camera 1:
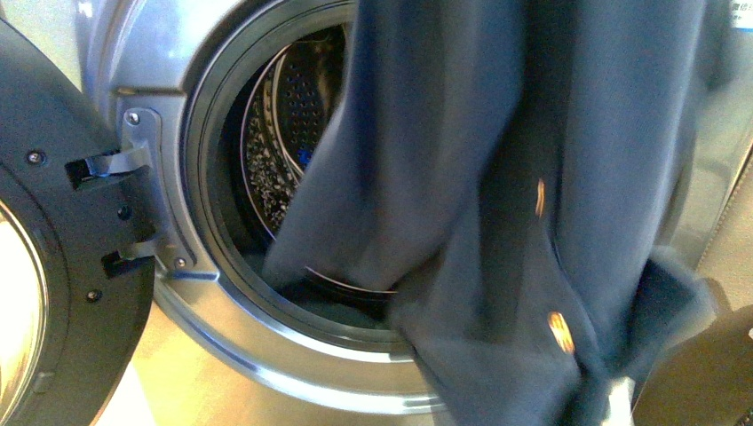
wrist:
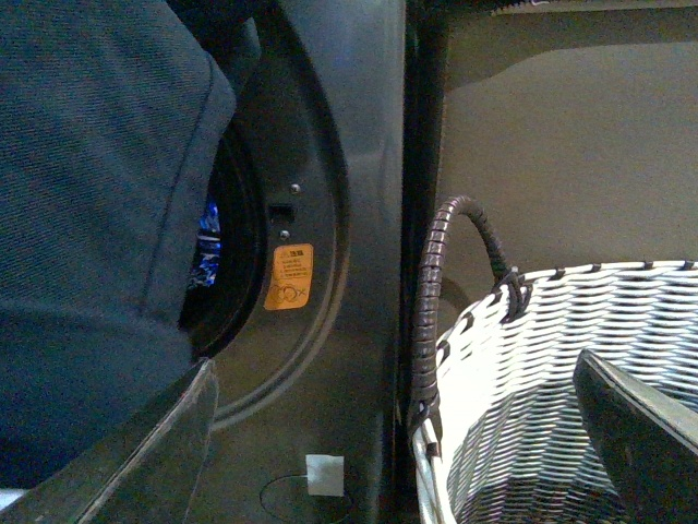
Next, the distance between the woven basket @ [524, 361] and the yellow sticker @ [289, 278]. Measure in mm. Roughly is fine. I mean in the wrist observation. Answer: about 207 millimetres
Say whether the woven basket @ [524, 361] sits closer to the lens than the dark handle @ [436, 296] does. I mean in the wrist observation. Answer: no
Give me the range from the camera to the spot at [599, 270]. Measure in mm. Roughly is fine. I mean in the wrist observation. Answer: about 333 millimetres
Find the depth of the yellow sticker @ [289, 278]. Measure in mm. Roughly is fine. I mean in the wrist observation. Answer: about 355 millimetres
